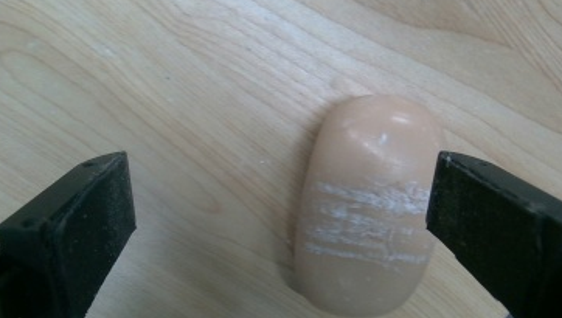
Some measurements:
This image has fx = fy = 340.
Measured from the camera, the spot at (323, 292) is 13.5 cm away.
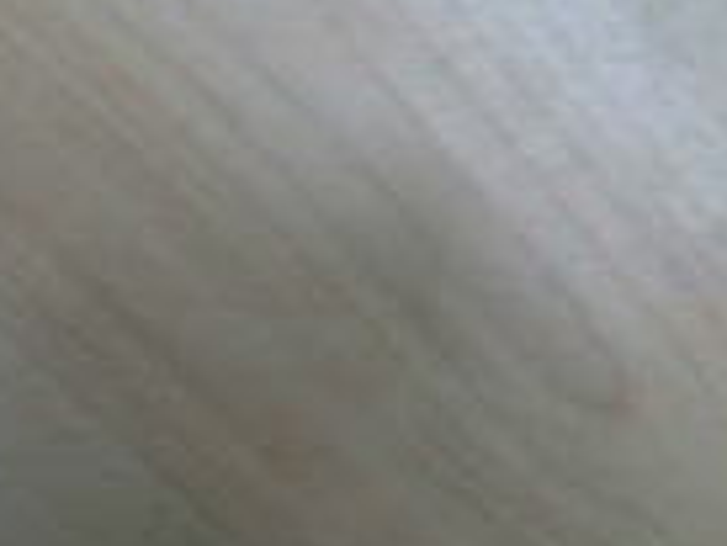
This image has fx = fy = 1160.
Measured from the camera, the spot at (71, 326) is 12.8 cm away.
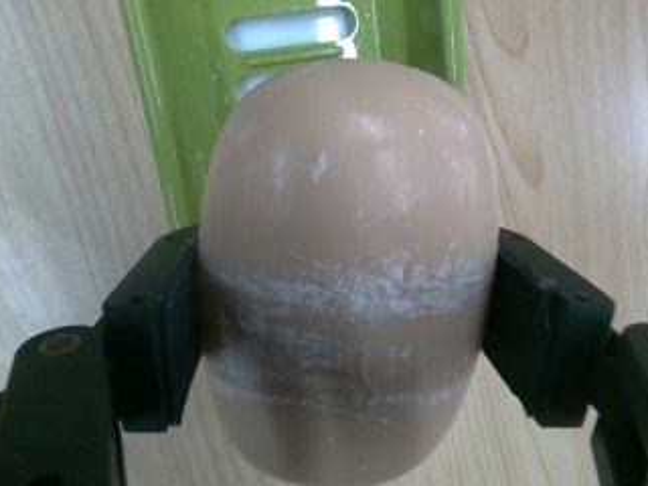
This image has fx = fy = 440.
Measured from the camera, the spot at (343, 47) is 14.2 cm away.
